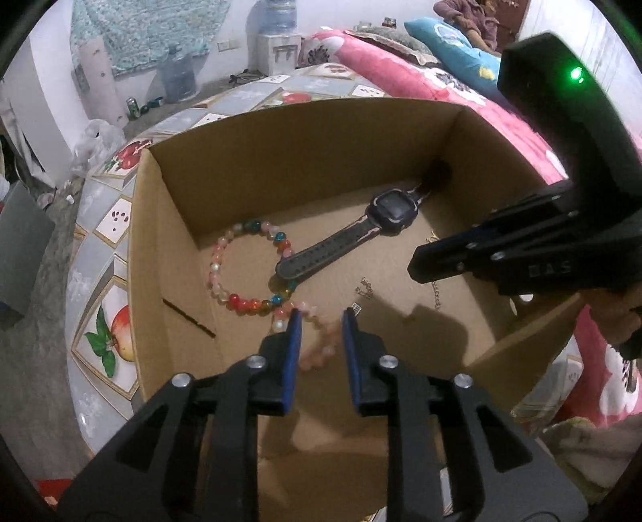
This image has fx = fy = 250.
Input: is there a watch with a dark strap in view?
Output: yes, there is
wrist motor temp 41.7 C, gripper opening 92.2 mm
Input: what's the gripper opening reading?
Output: The gripper opening reads 92.2 mm.
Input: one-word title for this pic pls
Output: Jewelry
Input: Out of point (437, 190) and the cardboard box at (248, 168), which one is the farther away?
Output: Point (437, 190)
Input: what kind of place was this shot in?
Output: a lived-in room in a home
